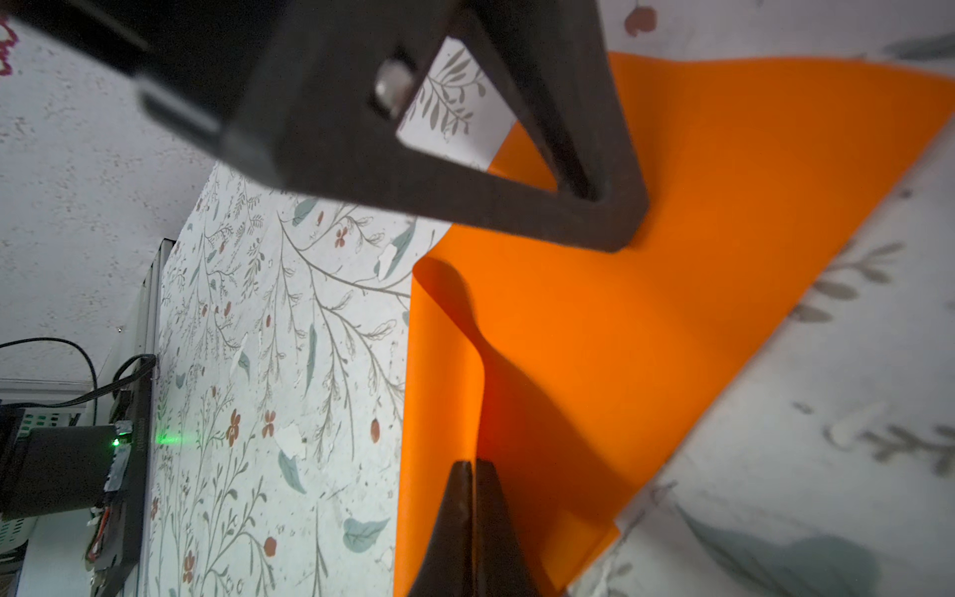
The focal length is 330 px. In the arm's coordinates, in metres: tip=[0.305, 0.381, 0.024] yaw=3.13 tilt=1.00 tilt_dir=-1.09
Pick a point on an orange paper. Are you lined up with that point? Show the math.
Orange paper: pixel (645, 336)
Spot straight below the gripper: (485, 478)
Gap right in the picture ≈ 0.050 m
Gap up in the picture ≈ 0.032 m
Picture right, in the arm's axes = (cos(yaw), sin(yaw)) = (cos(3.13), sin(3.13)) = (-1.000, 0.012)
Picture up, in the arm's axes = (-sin(yaw), cos(yaw)) = (-0.012, -1.000)
Move = gap right × picture right + gap up × picture up = 0.050 × (-1.000, 0.012) + 0.032 × (-0.012, -1.000) = (-0.050, -0.031) m
New position = tip + move = (0.305, 0.381) + (-0.050, -0.031) = (0.255, 0.350) m
Length of the move = √((-0.050)² + (-0.031)²) = 0.059 m
Lined up (within 0.02 m)? 0.059 ≥ 0.02, so no
